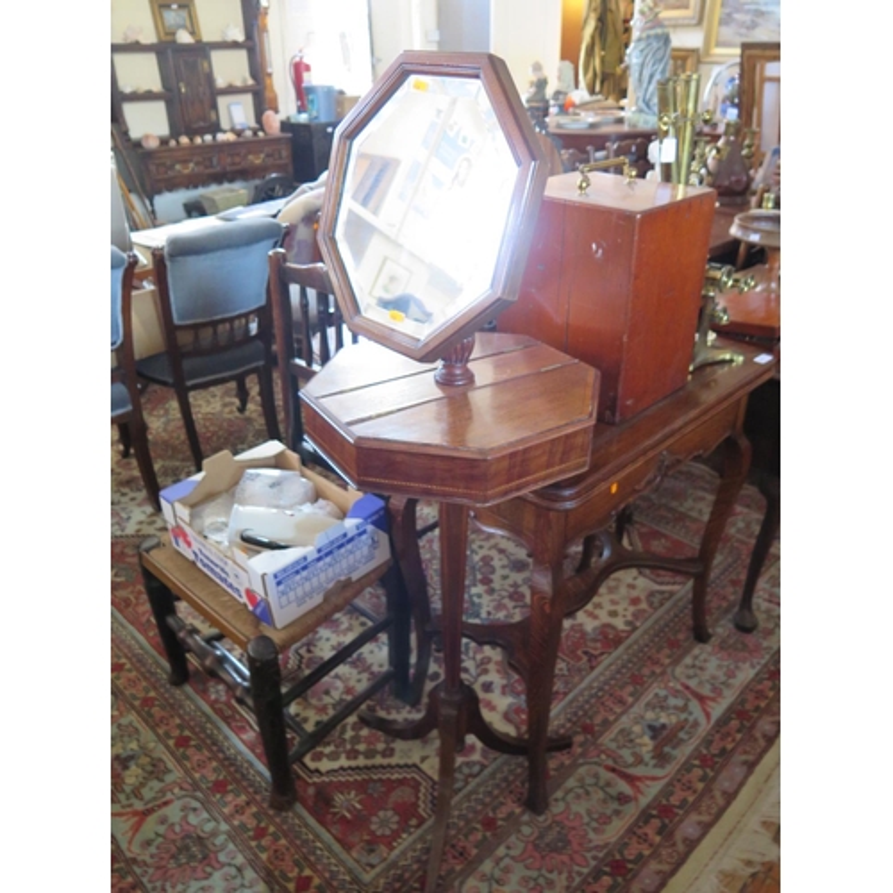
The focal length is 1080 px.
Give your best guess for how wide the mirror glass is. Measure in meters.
About 0.24 m

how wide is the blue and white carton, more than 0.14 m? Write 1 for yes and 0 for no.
1

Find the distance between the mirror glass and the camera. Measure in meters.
About 1.55 m

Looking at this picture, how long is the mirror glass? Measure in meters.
About 0.37 m

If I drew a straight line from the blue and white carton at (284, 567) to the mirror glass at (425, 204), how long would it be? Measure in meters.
About 0.74 m

